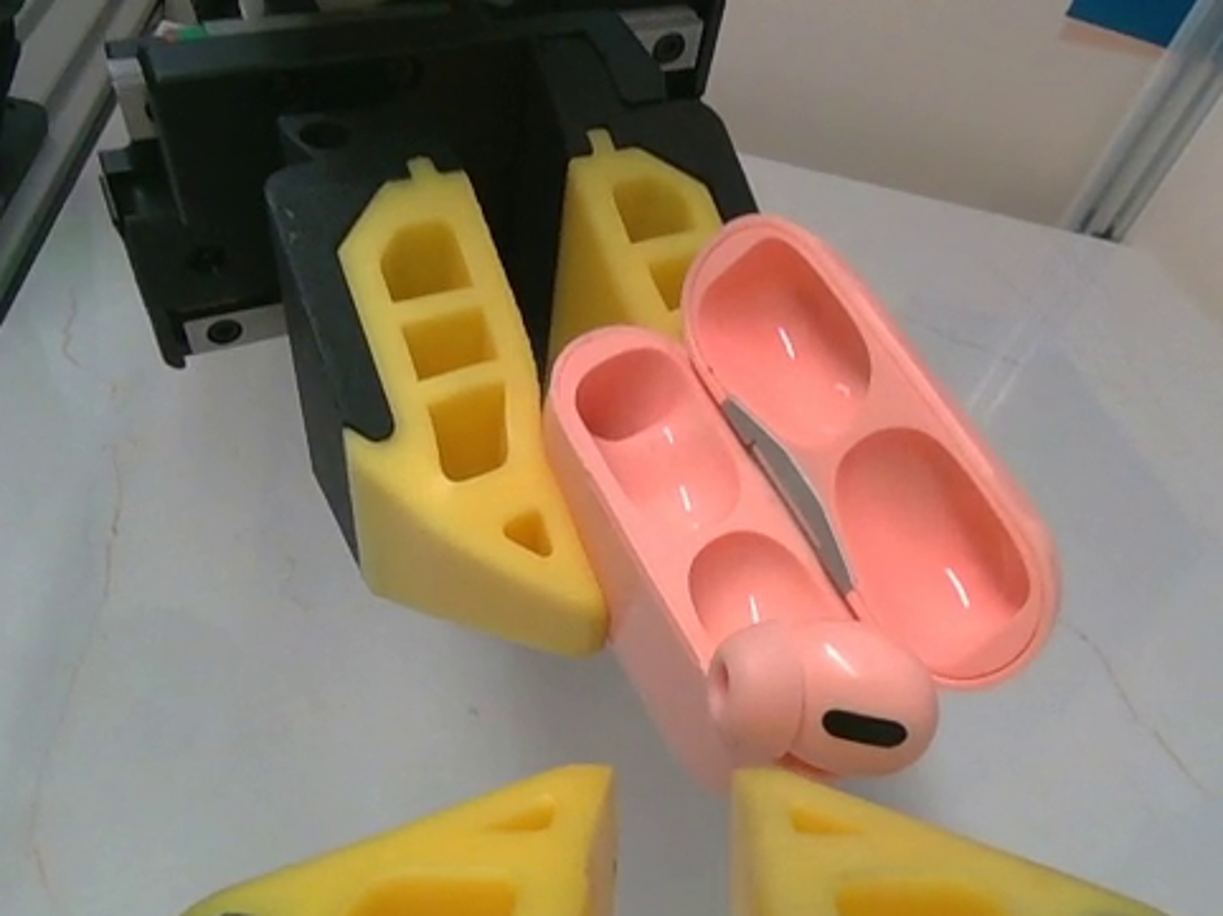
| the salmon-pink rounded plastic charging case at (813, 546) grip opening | 4.9 centimeters |
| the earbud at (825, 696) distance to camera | 9.6 centimeters |
